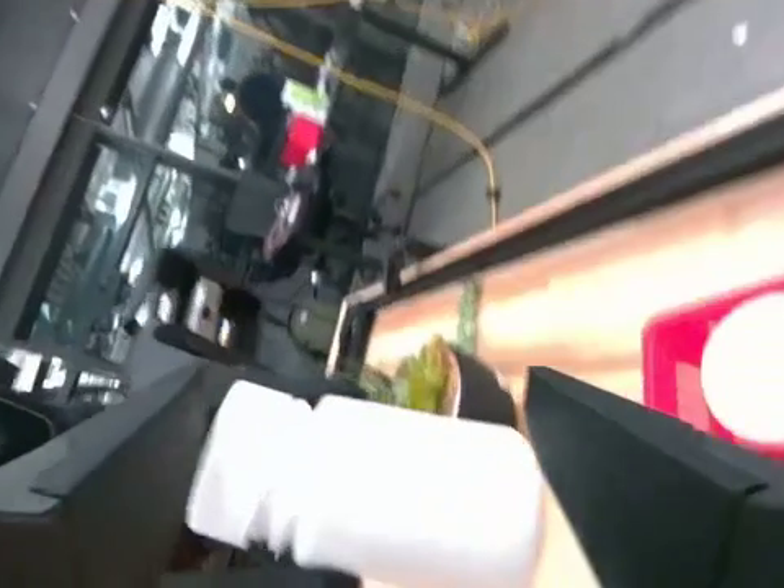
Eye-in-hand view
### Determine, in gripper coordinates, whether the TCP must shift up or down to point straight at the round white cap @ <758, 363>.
Down

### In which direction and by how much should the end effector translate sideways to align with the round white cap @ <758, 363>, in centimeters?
Right 12.4 cm

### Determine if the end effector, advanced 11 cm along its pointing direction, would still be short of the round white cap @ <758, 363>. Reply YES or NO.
NO

